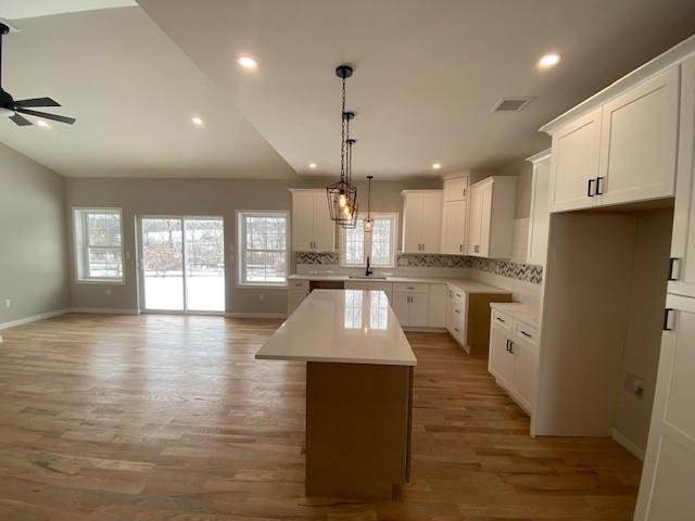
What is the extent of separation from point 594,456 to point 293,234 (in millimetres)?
4538

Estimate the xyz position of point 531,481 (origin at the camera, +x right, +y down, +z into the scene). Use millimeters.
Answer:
(1192, 1431, 1887)

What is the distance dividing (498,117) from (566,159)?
2.67 ft

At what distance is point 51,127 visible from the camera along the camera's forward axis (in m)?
4.36

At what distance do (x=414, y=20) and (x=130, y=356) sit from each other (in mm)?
4575

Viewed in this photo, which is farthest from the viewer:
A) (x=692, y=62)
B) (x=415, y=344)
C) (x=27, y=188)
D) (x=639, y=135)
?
(x=27, y=188)

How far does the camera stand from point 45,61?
302cm

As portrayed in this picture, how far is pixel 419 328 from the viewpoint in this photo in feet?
16.2

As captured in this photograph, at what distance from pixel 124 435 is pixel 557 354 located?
134 inches

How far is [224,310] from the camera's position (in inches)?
231

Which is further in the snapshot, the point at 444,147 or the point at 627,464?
the point at 444,147

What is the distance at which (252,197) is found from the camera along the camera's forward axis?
18.5 ft

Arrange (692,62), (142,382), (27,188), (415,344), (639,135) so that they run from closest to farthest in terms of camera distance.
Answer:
(692,62)
(639,135)
(142,382)
(415,344)
(27,188)

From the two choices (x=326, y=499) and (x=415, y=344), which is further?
(x=415, y=344)

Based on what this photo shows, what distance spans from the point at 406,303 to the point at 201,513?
3756mm

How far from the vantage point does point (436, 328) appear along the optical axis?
4891mm

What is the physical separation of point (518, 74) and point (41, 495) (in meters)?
3.95

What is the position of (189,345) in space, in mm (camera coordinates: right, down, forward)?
(-2256, 1217, 4160)

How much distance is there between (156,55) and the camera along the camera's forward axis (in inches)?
114

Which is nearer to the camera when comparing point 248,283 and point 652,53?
point 652,53

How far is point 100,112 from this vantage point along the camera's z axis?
3.92 m

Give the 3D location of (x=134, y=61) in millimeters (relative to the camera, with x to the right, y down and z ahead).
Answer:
(-2180, -2036, 2977)

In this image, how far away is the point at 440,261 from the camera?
5.34m
